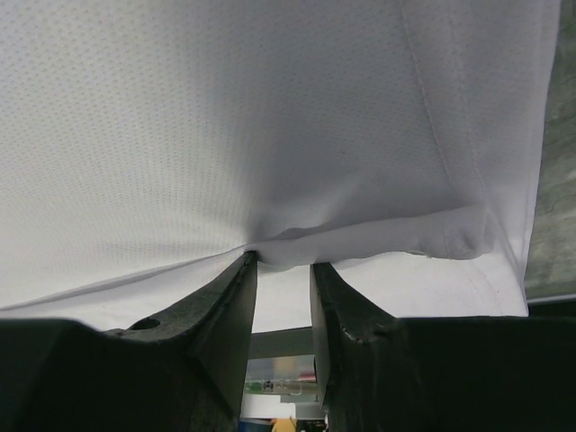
Say whether the arm needs to shift left or right to align with the white cloth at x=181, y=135. -> Left.
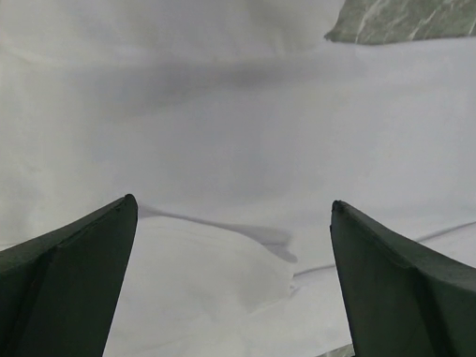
Say whether the arm needs to shift left or right to align with the white cloth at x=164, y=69. -> Left.
